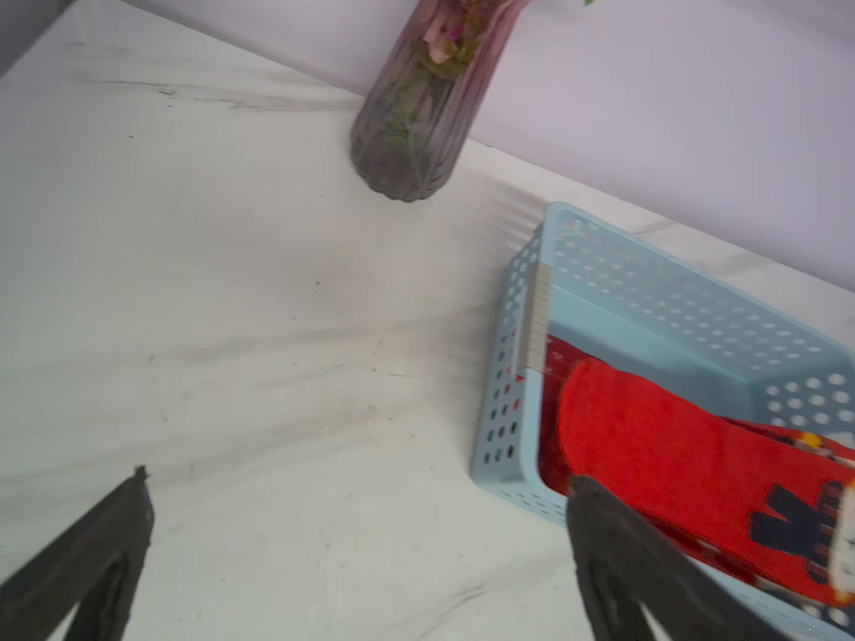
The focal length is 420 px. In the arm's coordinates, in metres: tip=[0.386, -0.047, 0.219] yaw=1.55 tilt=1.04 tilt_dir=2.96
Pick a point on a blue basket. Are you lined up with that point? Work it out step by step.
Blue basket: at (593, 288)
Spot straight below the gripper: (280, 525)
Offset right in the picture ≈ 0.265 m
Offset up in the picture ≈ 0.178 m
Picture right, in the arm's axes = (cos(yaw), sin(yaw)) = (cos(1.55), sin(1.55)) = (0.021, 1.000)
Picture up, in the arm's axes = (-sin(yaw), cos(yaw)) = (-1.000, 0.021)
Move = offset right × picture right + offset up × picture up = 0.265 × (0.021, 1.000) + 0.178 × (-1.000, 0.021) = (-0.172, 0.269) m
New position = tip + move = (0.386, -0.047) + (-0.172, 0.269) = (0.214, 0.222) m
Length of the move = √((-0.172)² + 0.269²) = 0.319 m
Lined up (within 0.02 m)? 0.319 ≥ 0.02, so no
